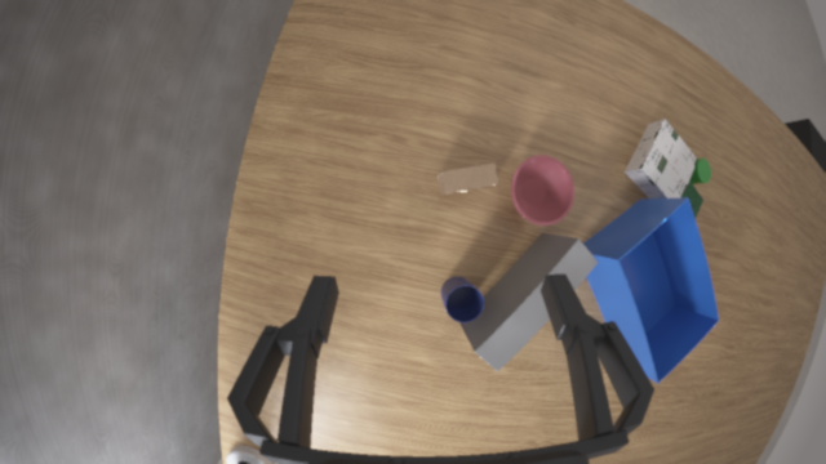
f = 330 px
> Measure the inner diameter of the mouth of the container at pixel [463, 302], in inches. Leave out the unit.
1.7
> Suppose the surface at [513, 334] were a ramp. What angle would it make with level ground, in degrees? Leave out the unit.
0
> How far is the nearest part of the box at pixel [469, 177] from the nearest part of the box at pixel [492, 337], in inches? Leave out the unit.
3.8
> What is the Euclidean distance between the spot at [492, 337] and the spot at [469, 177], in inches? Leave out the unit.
7.2
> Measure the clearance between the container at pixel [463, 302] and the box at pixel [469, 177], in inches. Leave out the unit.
4.1
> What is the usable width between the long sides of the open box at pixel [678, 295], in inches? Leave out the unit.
5.7
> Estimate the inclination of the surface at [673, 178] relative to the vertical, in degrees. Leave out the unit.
90
